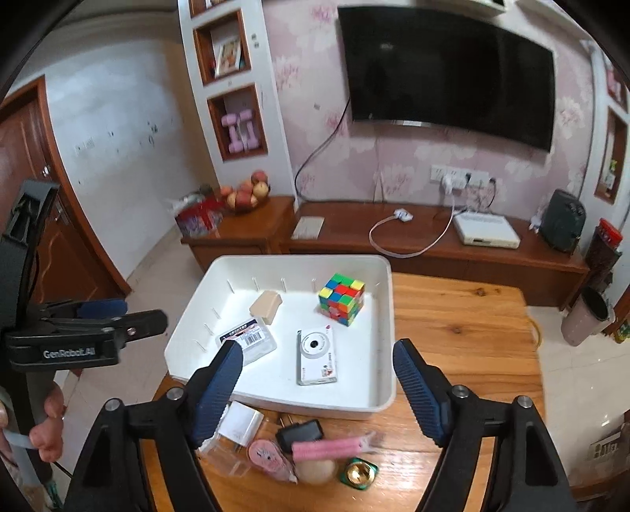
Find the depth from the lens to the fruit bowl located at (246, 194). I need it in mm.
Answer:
Somewhere near 1053 mm.
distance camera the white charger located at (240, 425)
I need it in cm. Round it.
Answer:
Close to 27 cm.
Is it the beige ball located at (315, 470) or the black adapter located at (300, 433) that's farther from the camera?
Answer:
The black adapter is the farther one.
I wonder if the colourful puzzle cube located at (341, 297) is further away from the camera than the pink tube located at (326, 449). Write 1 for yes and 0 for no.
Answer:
1
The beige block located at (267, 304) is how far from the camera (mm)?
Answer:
I'd estimate 418 mm.
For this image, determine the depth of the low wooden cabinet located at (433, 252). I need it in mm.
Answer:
940 mm.
